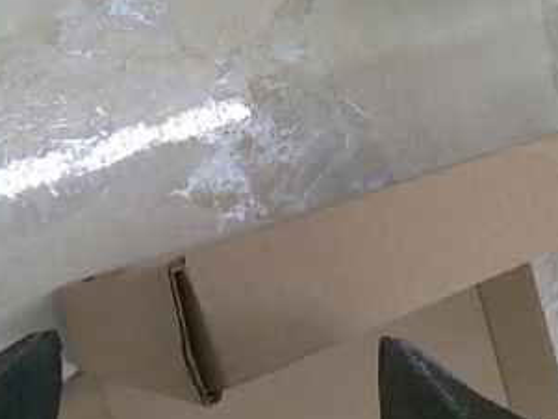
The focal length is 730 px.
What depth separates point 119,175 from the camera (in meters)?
0.280

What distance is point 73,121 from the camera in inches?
10.75

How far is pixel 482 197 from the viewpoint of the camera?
184 mm

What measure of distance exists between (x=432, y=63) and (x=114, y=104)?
164 mm

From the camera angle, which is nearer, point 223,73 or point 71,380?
point 71,380

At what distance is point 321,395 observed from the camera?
0.310m

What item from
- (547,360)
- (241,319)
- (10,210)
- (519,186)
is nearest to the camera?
(241,319)

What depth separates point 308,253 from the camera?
160mm

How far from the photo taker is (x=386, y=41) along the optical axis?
0.348 meters

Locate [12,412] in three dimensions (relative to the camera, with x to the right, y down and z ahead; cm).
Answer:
(-4.3, 3.3, 11.3)

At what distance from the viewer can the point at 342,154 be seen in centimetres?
32.9

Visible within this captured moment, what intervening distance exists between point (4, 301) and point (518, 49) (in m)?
0.288

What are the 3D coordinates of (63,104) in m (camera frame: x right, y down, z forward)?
(-0.082, -0.040, 0.272)

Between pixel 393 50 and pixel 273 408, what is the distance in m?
0.176

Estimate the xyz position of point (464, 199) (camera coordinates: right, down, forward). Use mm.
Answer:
(46, -2, 182)

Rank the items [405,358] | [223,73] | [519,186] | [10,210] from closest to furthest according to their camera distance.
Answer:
[405,358]
[519,186]
[10,210]
[223,73]

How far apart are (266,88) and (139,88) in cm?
5.7

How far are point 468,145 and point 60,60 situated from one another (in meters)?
0.202

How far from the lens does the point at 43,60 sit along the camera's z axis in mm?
270

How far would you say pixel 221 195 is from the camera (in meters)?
0.299

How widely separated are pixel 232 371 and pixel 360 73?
0.723ft

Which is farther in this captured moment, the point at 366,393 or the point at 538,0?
the point at 538,0

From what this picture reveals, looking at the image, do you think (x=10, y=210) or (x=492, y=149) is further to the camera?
(x=492, y=149)
